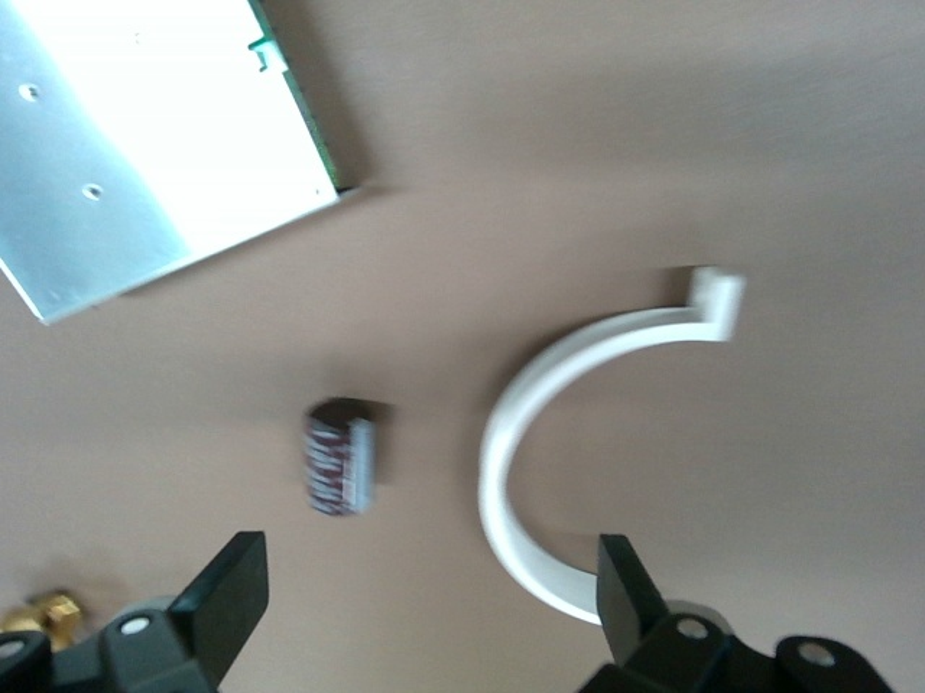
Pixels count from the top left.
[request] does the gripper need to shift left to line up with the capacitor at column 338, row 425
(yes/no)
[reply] Yes
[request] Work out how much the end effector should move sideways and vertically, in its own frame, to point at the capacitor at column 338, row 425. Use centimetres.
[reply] 4.5 to the left and 2.4 up
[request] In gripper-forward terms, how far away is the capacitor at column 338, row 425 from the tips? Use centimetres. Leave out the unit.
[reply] 7.8
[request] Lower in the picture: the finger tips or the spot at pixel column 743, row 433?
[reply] The finger tips
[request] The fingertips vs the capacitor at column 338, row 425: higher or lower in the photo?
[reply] Lower
